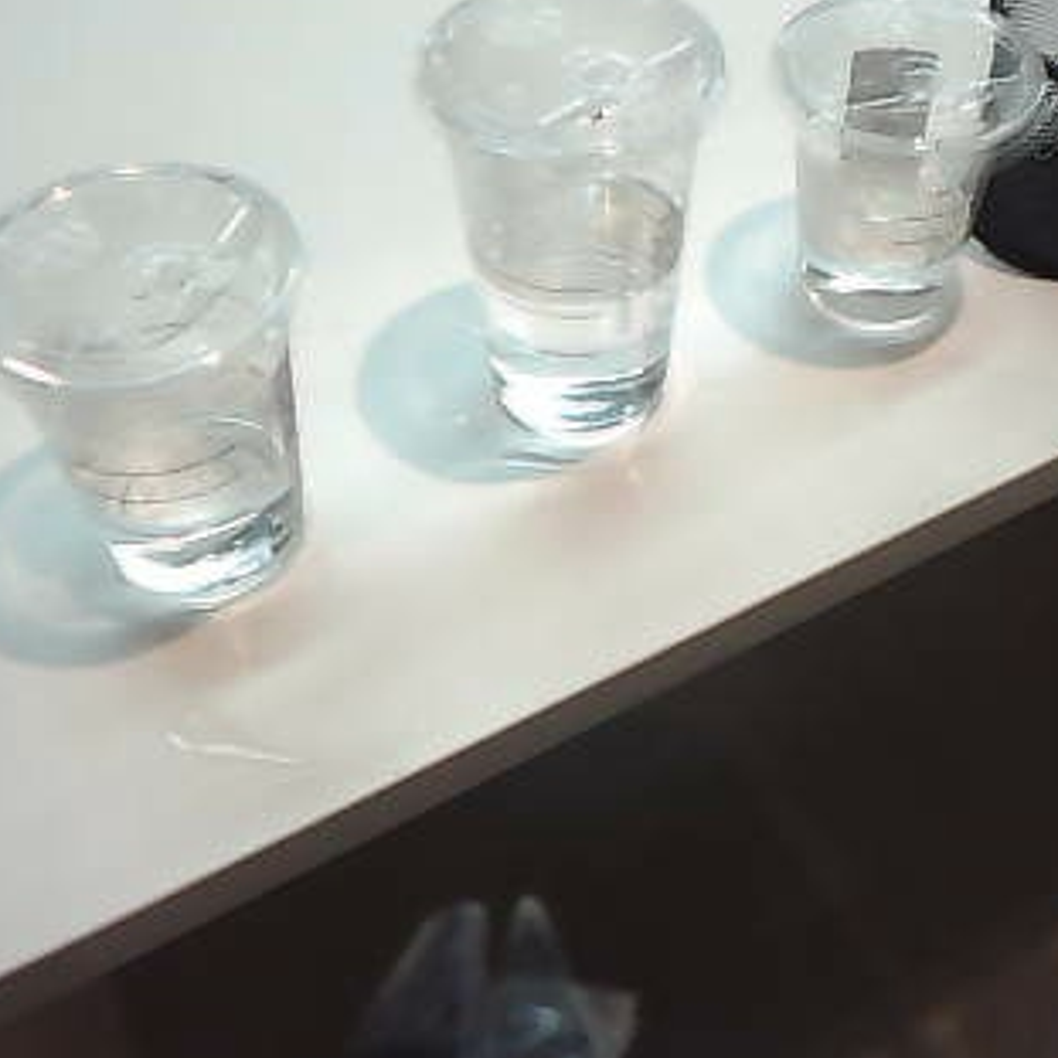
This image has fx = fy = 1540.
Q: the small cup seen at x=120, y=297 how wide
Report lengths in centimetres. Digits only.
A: 8.1
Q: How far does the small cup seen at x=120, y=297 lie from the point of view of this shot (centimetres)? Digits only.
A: 43.6
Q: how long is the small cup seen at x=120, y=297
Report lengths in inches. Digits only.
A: 5.3
